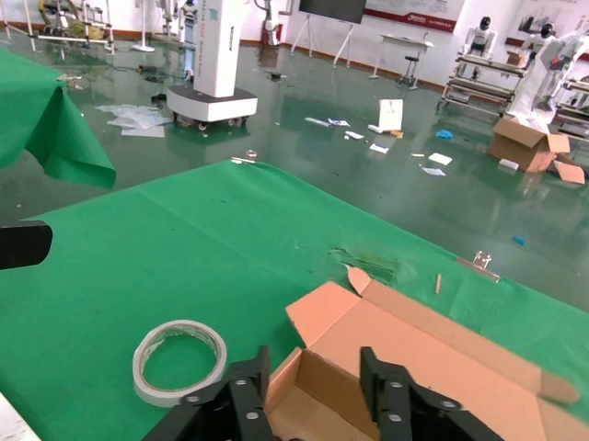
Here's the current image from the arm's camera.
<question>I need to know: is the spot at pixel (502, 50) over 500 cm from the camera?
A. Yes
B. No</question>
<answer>A.</answer>
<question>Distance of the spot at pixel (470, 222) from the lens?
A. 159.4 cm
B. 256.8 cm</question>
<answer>B.</answer>
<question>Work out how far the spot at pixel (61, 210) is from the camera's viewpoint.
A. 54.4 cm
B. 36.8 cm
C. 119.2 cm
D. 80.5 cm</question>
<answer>A.</answer>
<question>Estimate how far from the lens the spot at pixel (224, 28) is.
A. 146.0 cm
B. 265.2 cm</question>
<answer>B.</answer>
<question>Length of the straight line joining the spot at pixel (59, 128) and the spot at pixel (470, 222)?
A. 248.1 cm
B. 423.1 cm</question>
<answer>A.</answer>
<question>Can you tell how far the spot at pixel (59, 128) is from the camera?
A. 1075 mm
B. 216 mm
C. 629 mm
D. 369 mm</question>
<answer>A.</answer>
